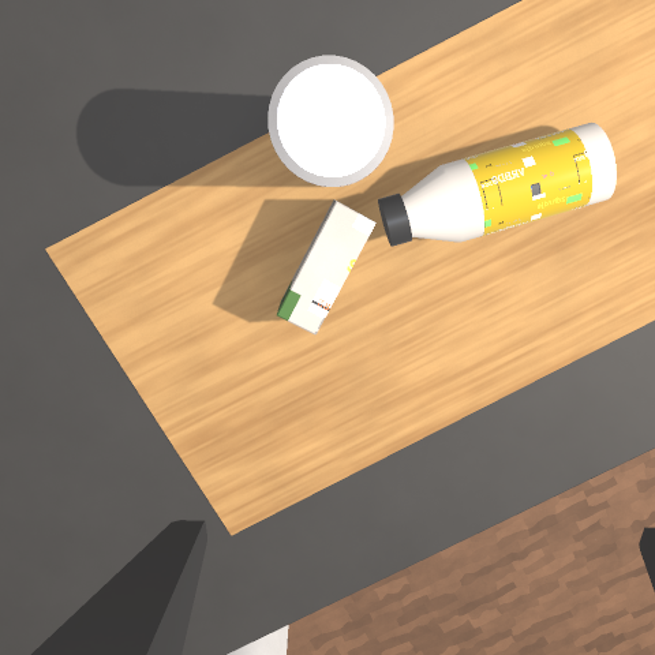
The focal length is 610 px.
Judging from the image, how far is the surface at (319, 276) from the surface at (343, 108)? 11.8 cm.
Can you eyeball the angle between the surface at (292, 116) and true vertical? 90 degrees.
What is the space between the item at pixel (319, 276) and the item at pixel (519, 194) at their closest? 0.7 cm.
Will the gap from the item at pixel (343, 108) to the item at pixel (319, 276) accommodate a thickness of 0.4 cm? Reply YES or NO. YES.
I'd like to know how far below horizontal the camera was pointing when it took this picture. 77 degrees.
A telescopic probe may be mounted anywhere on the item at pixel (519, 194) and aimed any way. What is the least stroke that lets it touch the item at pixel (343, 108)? 1.9 cm.
